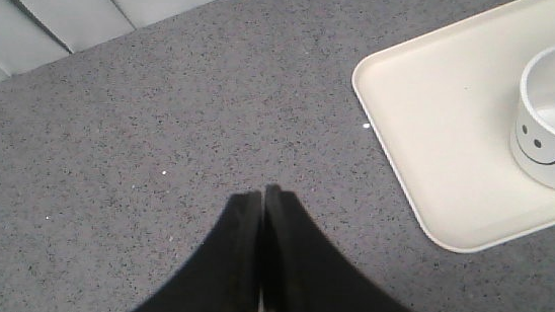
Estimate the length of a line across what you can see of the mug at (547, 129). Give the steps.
Actual size ≈ 11.0 cm
Endpoints: (547, 49), (547, 185)
Size in pixels = 185 − 49 = 136 px
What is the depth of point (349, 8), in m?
0.583
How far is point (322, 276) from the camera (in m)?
0.078
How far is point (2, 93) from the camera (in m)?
0.649
